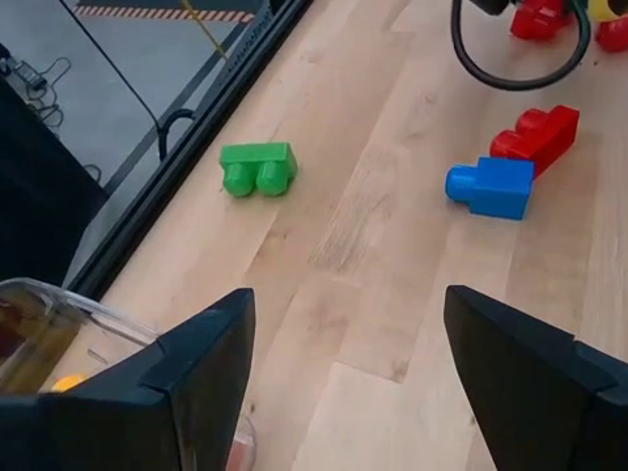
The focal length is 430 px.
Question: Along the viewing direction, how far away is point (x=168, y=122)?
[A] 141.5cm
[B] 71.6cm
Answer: [A] 141.5cm

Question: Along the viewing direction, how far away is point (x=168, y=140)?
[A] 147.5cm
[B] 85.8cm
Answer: [A] 147.5cm

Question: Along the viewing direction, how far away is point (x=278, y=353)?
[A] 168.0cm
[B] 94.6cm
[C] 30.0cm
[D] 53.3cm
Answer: [C] 30.0cm

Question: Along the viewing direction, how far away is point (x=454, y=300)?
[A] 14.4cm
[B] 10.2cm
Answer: [B] 10.2cm

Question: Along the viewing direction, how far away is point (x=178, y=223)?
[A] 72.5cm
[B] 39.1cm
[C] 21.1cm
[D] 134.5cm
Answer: [B] 39.1cm

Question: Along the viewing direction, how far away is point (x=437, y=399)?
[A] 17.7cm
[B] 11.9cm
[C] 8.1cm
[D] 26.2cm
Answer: [D] 26.2cm

